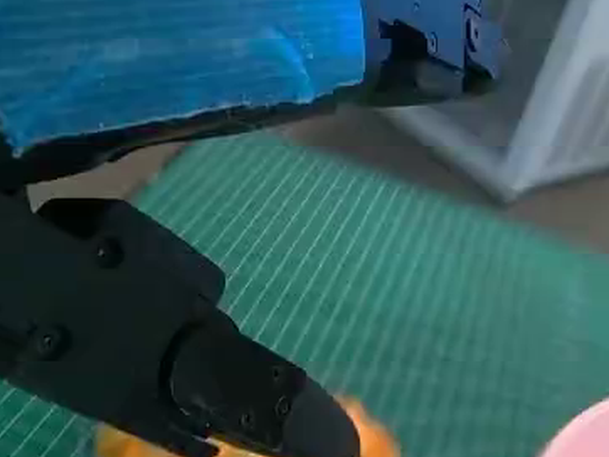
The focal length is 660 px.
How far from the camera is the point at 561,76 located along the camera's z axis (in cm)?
113.0

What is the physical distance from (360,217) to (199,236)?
0.097 meters

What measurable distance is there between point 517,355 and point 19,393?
0.758 ft

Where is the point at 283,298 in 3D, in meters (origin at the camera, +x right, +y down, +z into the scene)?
(-0.010, 0.036, 0.343)

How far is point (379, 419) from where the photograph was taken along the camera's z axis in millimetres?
296

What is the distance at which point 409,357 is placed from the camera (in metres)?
0.324

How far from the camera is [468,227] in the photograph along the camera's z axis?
0.406m

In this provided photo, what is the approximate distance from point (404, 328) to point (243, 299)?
0.083 m

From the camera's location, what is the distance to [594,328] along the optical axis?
1.163ft

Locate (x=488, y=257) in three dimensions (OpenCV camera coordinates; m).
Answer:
(0.110, 0.018, 0.388)

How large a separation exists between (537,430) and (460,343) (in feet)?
0.186

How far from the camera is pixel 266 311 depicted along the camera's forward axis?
33.4cm

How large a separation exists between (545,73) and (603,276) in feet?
2.827

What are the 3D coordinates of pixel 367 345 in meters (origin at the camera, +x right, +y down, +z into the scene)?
(0.032, 0.058, 0.327)

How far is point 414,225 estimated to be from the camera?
1.313 feet

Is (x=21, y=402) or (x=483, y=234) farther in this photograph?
(x=483, y=234)

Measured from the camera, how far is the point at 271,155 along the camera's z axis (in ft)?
1.430

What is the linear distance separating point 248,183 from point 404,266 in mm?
109

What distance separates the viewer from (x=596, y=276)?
0.387m
